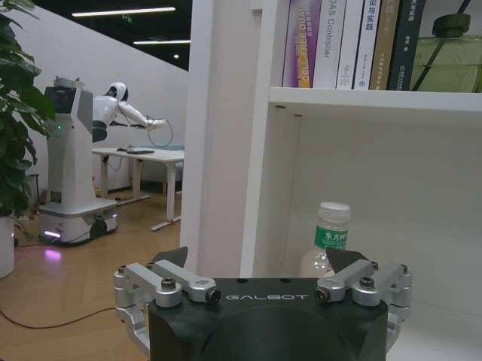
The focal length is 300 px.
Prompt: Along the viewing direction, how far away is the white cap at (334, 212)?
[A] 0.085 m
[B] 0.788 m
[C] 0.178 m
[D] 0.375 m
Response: D

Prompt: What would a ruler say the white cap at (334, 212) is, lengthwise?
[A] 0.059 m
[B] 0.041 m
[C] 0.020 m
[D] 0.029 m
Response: B

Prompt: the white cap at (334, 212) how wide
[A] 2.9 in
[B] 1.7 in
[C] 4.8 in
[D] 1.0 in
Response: D

